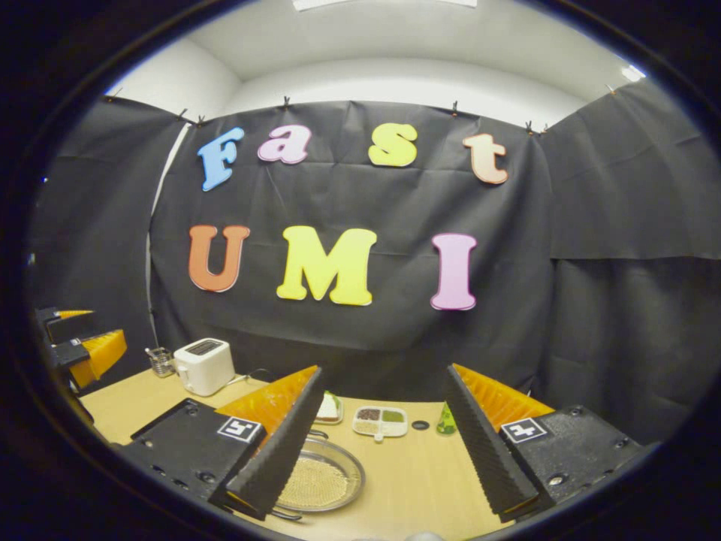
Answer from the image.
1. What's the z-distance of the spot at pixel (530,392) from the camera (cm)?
71.9 centimetres.
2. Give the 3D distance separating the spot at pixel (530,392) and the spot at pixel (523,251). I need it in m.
0.694 metres.
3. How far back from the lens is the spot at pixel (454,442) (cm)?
45.1 centimetres.
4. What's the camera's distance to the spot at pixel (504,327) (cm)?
78.7 centimetres.
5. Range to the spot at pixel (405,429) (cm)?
52.6 centimetres.
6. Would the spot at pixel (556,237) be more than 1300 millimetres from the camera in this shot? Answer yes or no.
No.
